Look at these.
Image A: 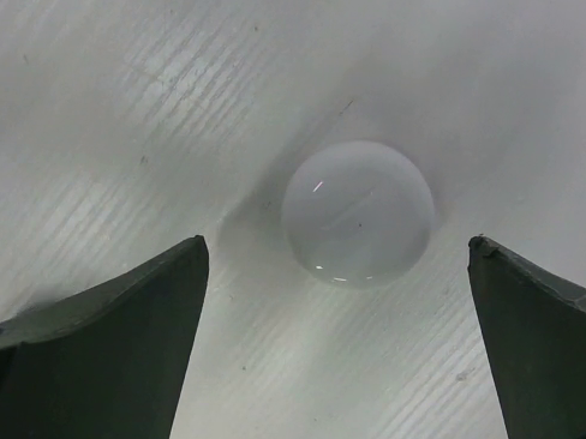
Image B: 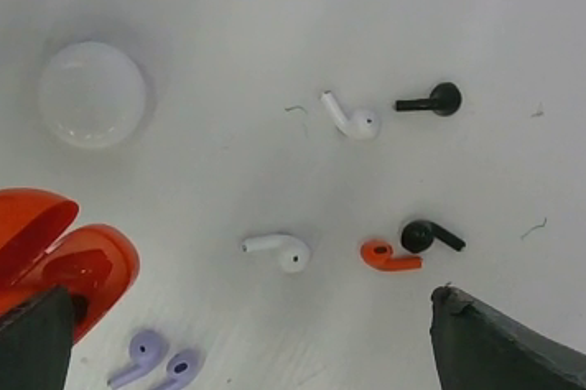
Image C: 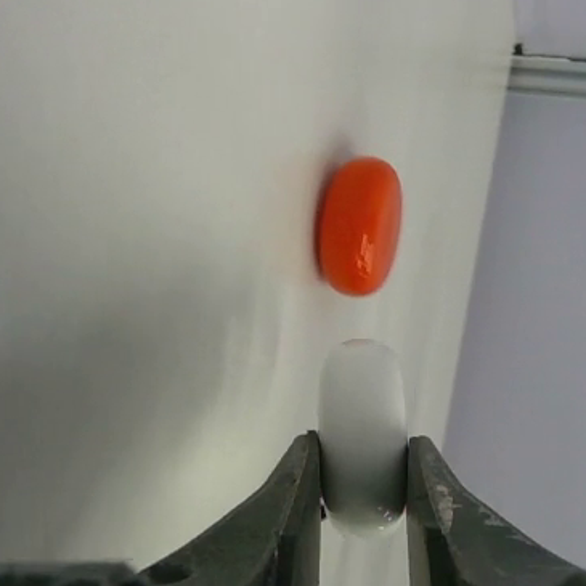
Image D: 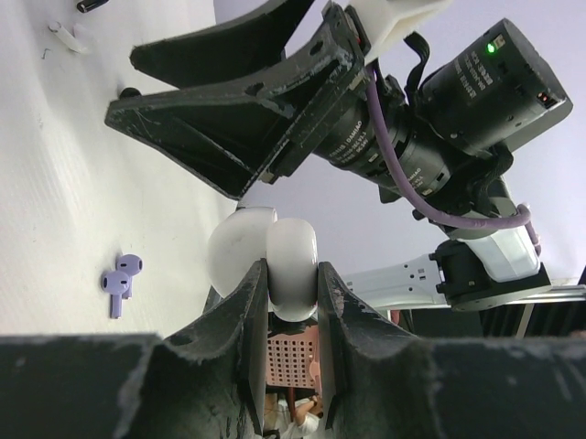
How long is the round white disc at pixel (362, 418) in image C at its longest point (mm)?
43
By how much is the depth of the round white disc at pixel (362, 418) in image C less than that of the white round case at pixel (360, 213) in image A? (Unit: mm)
30
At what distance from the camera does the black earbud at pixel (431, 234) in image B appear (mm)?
311
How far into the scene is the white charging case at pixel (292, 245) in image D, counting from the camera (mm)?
133
